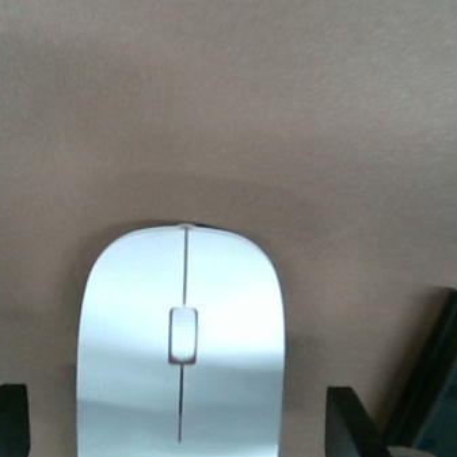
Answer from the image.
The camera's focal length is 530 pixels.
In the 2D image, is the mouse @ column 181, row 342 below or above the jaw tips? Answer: above
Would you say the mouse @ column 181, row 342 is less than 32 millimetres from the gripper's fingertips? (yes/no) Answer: no
